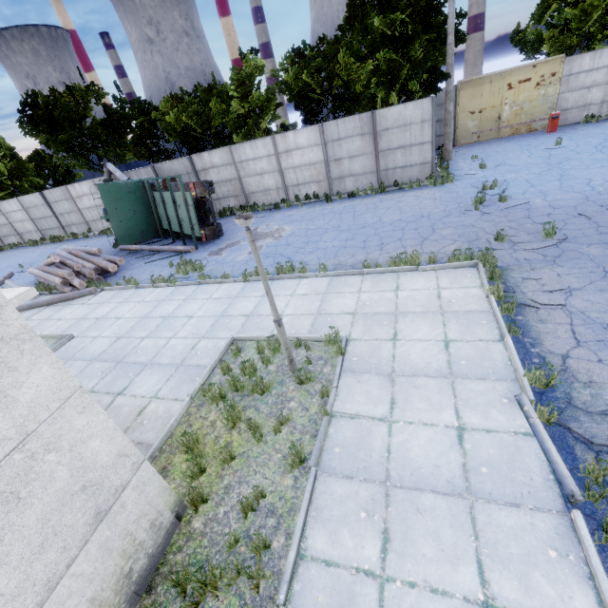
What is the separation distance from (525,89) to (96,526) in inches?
1102

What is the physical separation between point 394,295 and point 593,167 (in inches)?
466

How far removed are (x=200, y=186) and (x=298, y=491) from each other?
44.5 feet

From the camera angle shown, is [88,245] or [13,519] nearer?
[13,519]

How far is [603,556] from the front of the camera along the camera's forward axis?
123 inches

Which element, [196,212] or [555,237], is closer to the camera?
[555,237]

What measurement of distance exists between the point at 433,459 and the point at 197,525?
11.3 ft

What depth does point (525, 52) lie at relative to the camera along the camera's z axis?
29.2 metres

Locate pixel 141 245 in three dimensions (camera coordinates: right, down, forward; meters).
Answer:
(-8.57, -3.08, 16.00)

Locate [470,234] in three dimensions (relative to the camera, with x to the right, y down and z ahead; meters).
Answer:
(5.41, -2.26, 9.86)

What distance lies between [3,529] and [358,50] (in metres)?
22.3

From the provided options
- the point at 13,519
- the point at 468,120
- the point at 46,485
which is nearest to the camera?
the point at 13,519

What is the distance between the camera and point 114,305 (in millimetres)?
11367

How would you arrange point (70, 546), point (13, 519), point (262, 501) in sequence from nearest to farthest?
1. point (13, 519)
2. point (70, 546)
3. point (262, 501)

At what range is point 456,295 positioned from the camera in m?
7.31

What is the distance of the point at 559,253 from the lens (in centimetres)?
787

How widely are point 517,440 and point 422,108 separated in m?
15.4

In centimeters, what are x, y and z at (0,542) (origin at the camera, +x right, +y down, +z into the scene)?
(-247, 195, 248)

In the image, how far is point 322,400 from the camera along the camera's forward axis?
558 centimetres

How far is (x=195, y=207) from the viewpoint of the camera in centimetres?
1418

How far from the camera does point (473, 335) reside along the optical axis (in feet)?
20.0

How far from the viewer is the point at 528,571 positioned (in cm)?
316

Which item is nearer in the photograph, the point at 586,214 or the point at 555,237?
the point at 555,237
